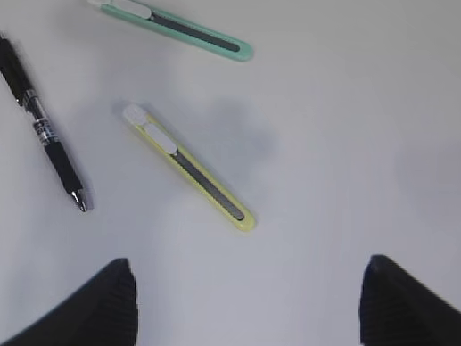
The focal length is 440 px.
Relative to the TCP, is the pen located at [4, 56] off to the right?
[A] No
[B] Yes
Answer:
[A]
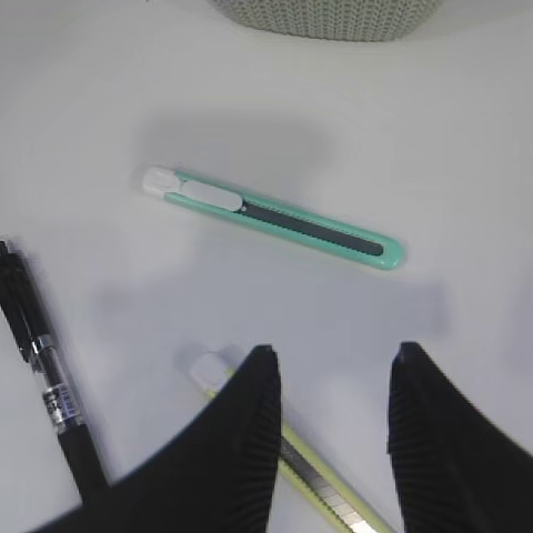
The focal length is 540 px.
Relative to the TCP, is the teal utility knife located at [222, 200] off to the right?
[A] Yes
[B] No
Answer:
[B]
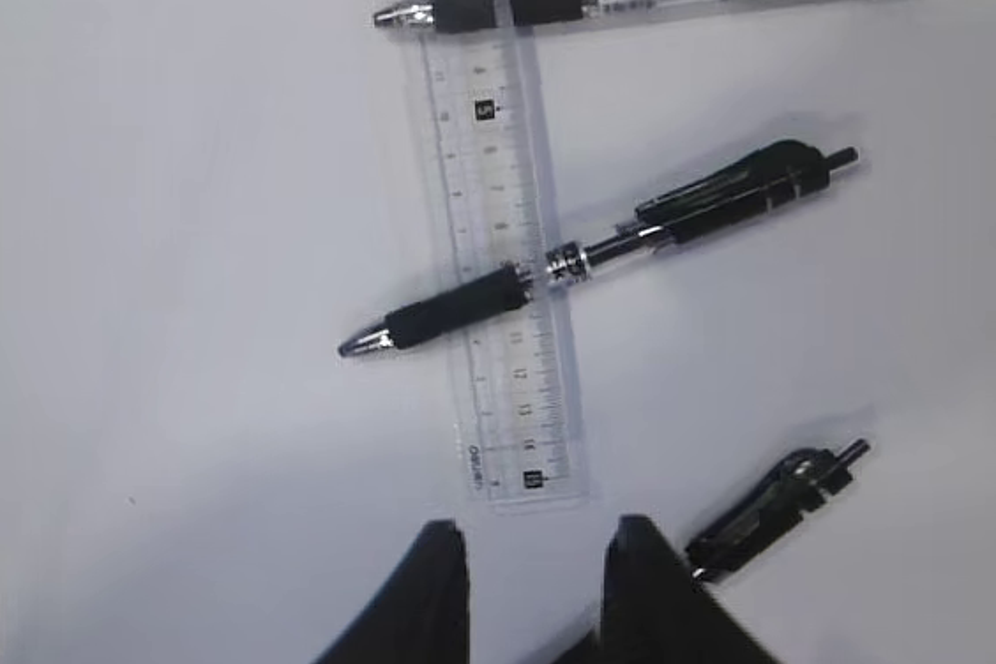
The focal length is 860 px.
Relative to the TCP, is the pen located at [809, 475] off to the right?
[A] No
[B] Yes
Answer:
[B]
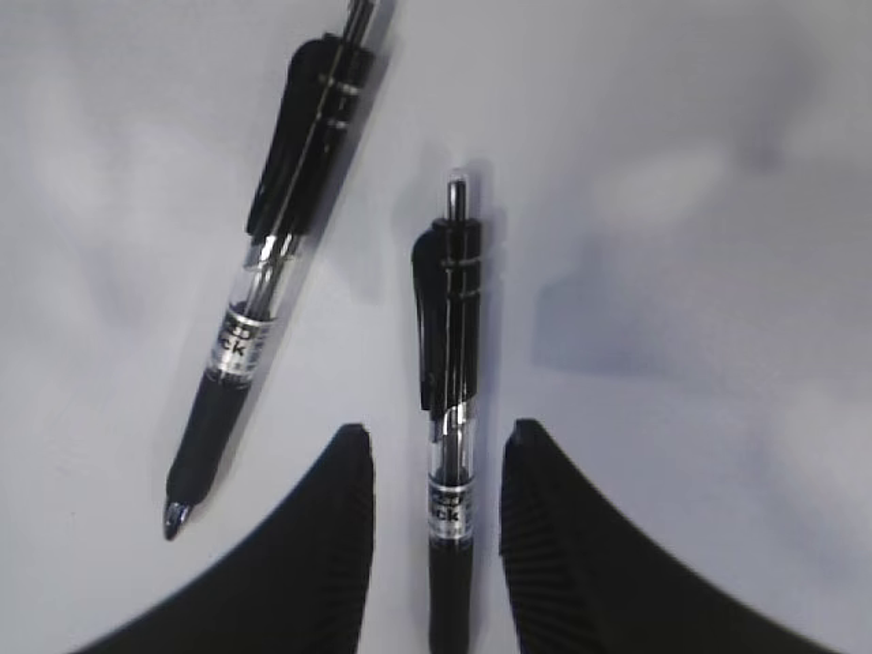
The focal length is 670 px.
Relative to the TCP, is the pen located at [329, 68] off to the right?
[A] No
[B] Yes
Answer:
[A]
